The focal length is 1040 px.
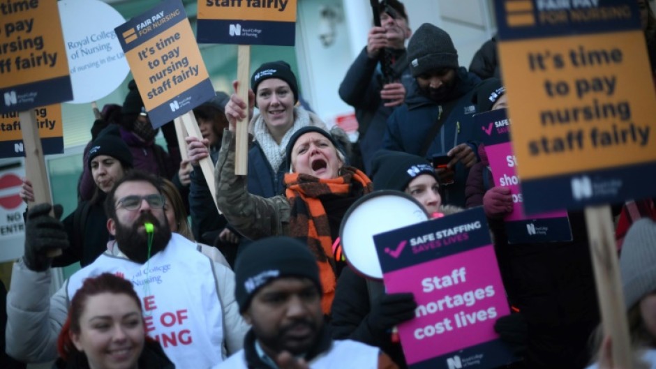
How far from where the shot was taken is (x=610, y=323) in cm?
330

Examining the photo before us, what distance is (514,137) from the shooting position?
10.7ft

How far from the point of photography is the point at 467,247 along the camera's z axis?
414 cm

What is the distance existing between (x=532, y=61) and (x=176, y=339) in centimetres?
238

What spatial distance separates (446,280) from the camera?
409 centimetres

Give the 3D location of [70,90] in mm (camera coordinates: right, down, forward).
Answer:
(-1159, -423, 4676)

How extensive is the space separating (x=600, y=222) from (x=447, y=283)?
89 cm

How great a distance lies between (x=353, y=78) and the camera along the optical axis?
7.12 m

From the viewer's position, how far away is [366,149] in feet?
23.8

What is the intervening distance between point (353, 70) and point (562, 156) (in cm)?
394

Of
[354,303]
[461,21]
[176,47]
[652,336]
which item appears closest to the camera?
[652,336]

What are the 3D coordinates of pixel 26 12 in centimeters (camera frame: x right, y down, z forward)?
(-139, -79, 480)

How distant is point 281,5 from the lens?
19.9 ft

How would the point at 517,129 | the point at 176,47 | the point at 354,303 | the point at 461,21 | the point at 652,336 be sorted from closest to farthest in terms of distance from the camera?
the point at 517,129 < the point at 652,336 < the point at 354,303 < the point at 176,47 < the point at 461,21

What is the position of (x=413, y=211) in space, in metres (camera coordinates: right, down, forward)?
(0.36, 0.11, 4.41)

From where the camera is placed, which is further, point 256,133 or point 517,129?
point 256,133

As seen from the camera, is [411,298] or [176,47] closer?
[411,298]

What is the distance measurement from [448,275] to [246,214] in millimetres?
1555

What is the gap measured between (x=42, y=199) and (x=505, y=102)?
256 centimetres

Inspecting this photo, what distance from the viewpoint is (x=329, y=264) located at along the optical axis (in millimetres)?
5395

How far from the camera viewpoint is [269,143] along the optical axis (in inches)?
260

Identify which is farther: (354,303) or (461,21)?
(461,21)

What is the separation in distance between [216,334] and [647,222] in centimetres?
202
